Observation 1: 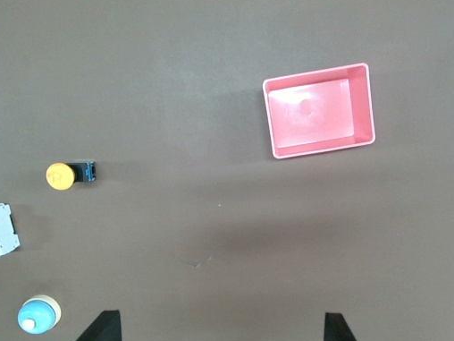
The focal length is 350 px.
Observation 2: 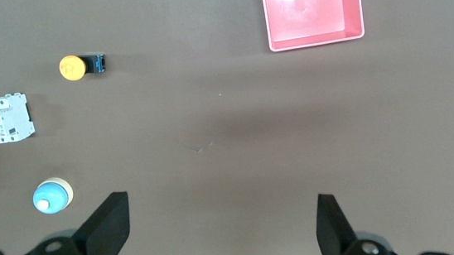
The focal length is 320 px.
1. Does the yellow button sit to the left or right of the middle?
Left
